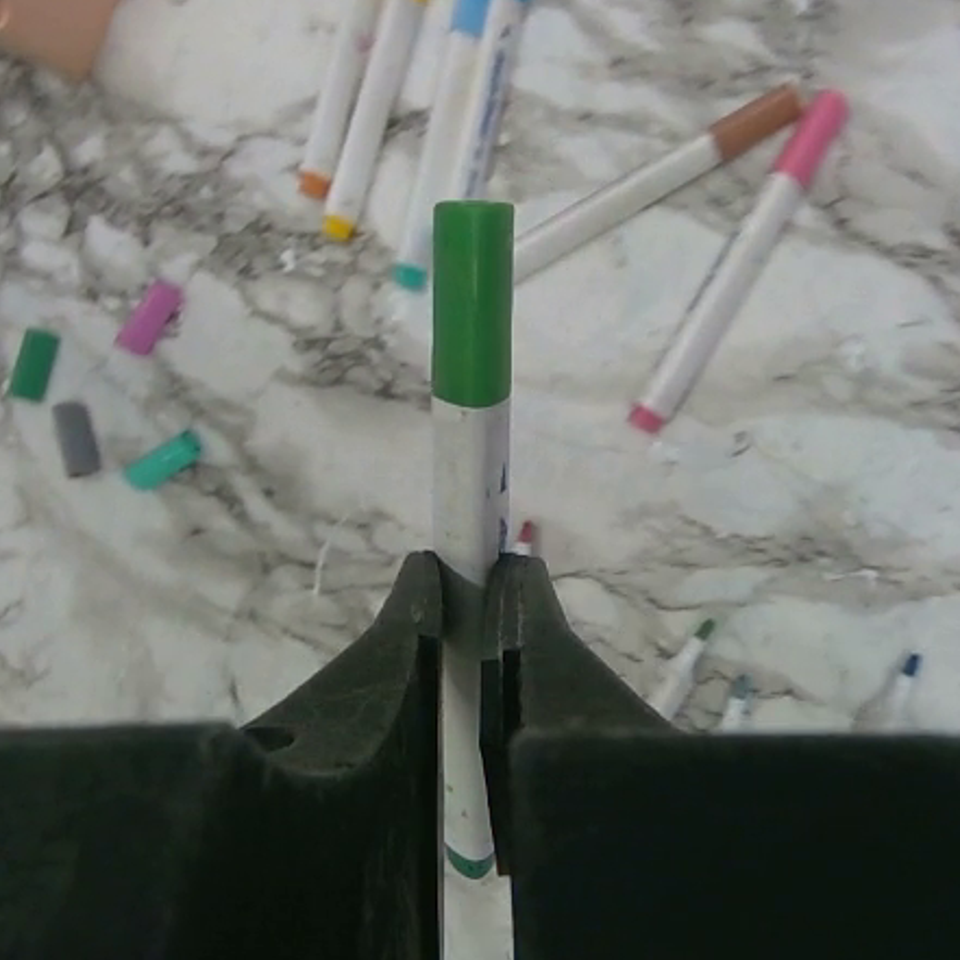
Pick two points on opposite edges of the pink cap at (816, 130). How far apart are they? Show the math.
Real span: about 3.0 cm
Endpoints: (791, 175), (838, 92)
Apparent span = sqrt((838 - 791)^2 + (175 - 92)^2) = 95 px
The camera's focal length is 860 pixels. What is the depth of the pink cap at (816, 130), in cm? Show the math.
Distance from the camera = focal length * real span / apparent span = 860 * 3.0 / 95 = 27.2 cm
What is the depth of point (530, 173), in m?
0.306
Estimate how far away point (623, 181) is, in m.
0.287
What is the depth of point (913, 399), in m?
0.267
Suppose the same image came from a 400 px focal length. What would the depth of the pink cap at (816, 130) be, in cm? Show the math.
Distance from the camera = focal length * real span / apparent span = 400 * 3.0 / 95 = 12.6 cm
